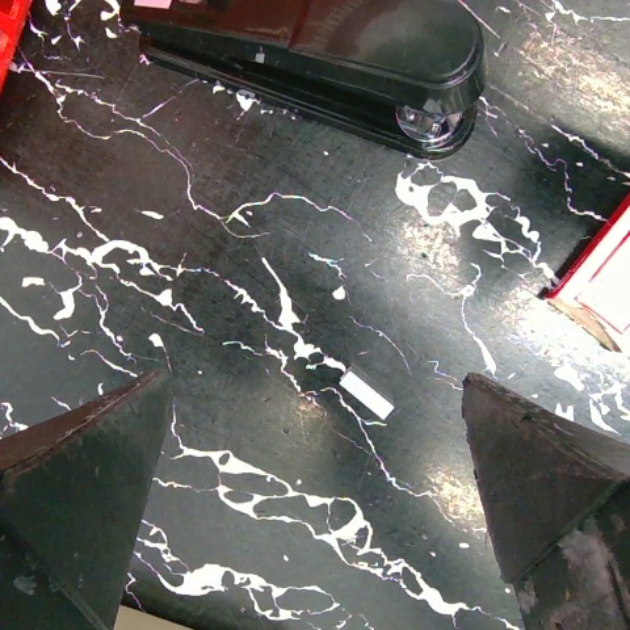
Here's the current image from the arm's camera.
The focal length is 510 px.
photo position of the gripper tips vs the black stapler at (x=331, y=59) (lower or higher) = lower
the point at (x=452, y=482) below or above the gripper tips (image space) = below
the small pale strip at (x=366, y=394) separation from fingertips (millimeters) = 82
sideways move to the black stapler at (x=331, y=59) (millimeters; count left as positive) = -5
